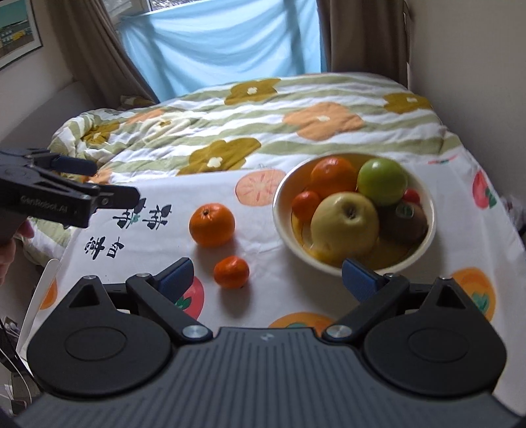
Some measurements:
The real width of the tiny tangerine located at (212, 223) is roughly 5.8 cm.
The camera is separated from the fruit-print cloth located at (307, 293) by 24.3 cm.
The actual distance between the bowl located at (398, 256) and the fruit-print cloth located at (307, 293) is close to 11.0 cm.
The blue cloth located at (192, 46) lies at a distance from the tiny tangerine located at (212, 223) of about 153.4 cm.
